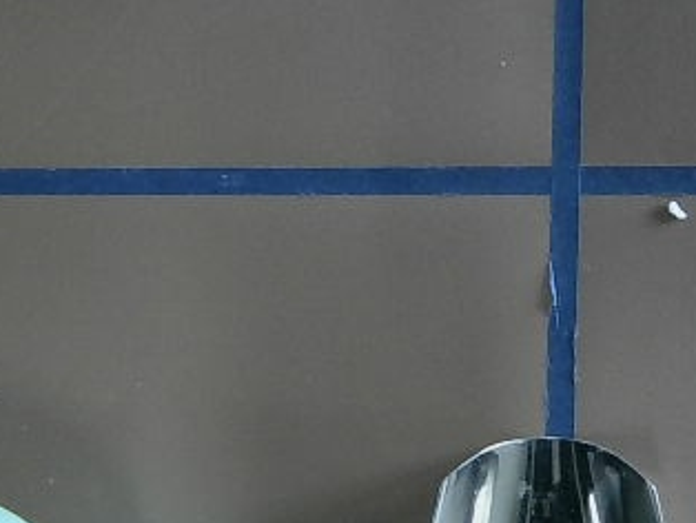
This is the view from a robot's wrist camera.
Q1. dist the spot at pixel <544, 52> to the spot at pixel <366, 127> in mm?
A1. About 68 millimetres apart.

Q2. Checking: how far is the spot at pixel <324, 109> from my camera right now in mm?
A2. Close to 376 millimetres.

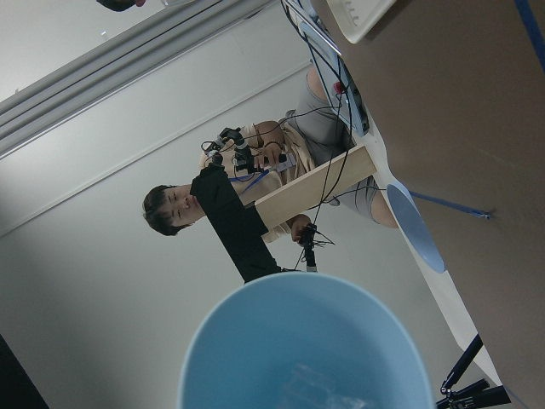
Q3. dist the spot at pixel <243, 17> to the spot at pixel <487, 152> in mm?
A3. About 413 millimetres apart.

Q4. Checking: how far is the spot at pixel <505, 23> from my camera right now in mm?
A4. Close to 257 millimetres.

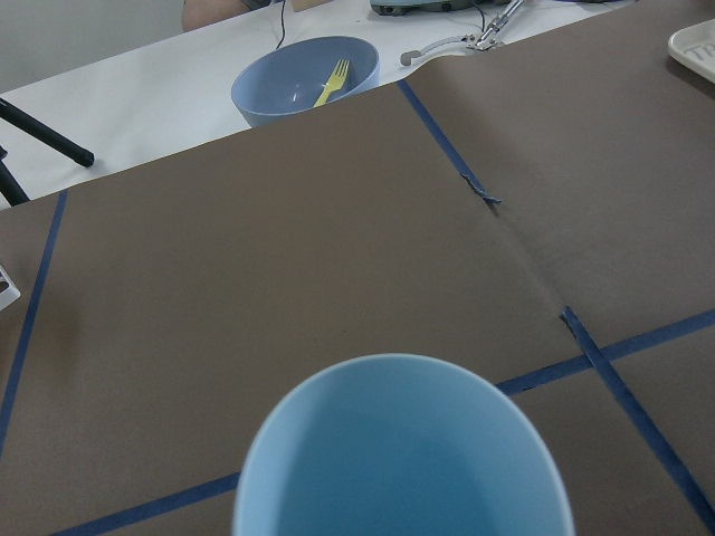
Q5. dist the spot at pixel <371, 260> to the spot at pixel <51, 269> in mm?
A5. About 310 millimetres apart.

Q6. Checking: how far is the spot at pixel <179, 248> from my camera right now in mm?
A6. Close to 470 millimetres.

